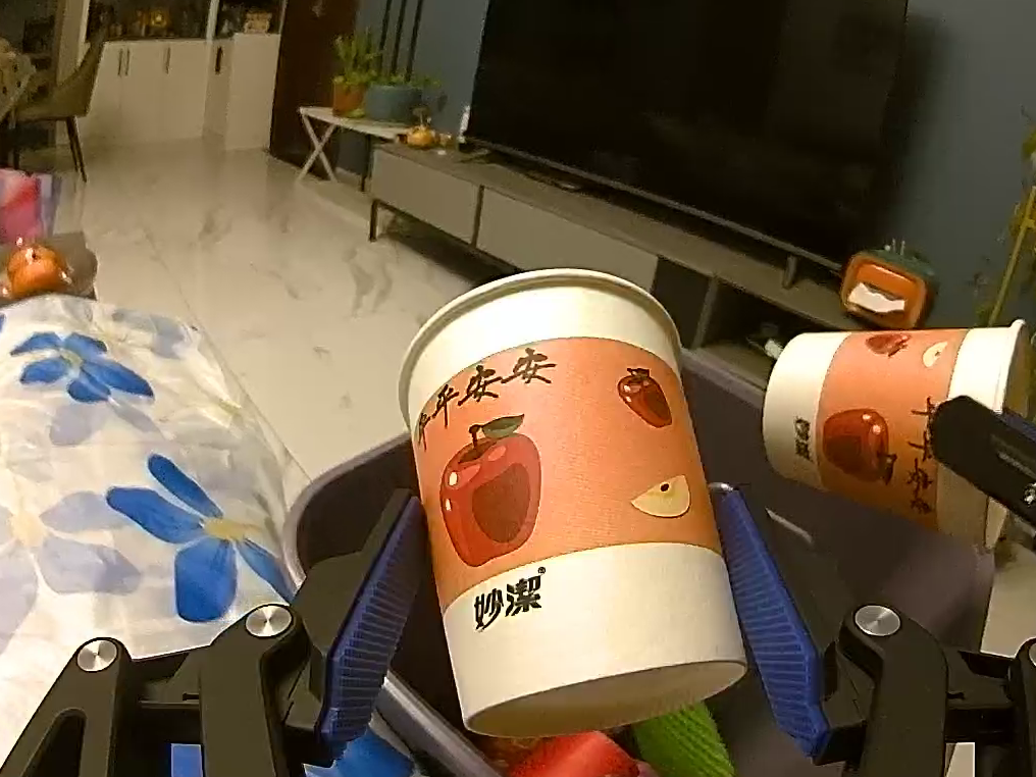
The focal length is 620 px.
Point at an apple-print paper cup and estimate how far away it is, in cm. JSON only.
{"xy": [553, 414], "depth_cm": 9.6}
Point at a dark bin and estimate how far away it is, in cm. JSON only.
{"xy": [339, 506], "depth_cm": 20.1}
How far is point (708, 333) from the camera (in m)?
1.411
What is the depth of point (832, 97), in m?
1.306
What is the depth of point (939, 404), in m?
0.130
